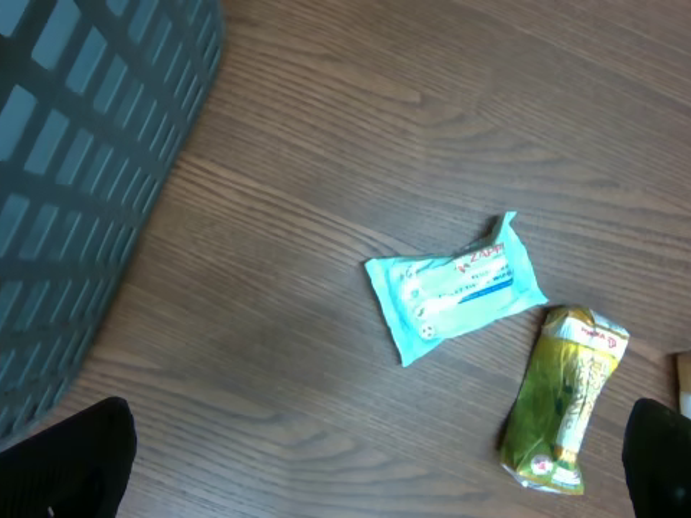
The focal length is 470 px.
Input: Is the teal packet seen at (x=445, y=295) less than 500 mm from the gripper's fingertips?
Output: Yes.
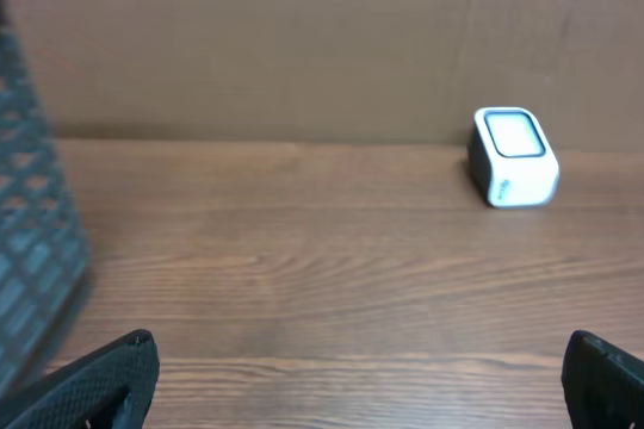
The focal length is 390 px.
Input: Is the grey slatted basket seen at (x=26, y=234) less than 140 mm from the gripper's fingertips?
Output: No.
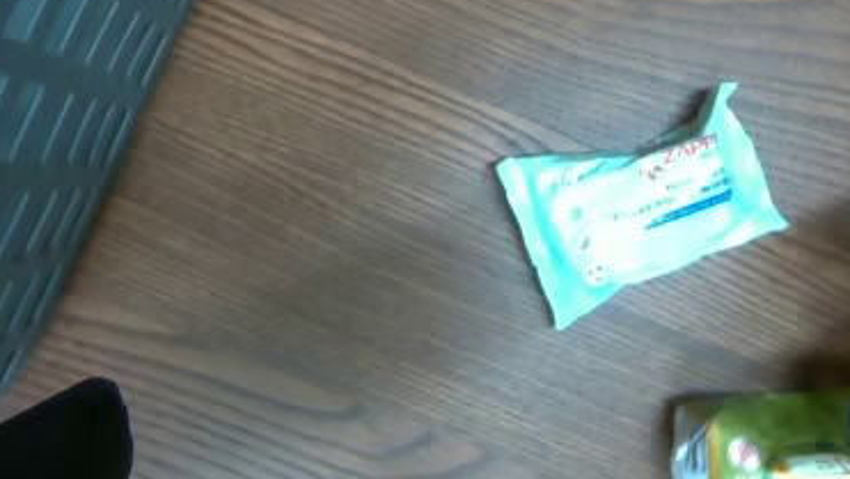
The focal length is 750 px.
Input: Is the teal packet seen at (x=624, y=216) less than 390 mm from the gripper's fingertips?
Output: Yes.
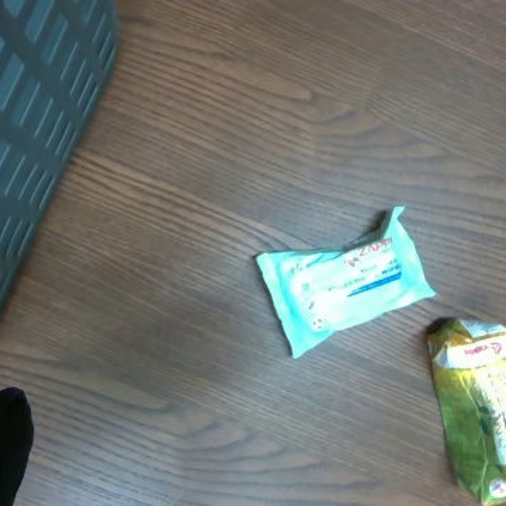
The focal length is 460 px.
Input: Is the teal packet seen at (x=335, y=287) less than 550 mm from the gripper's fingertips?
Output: Yes.
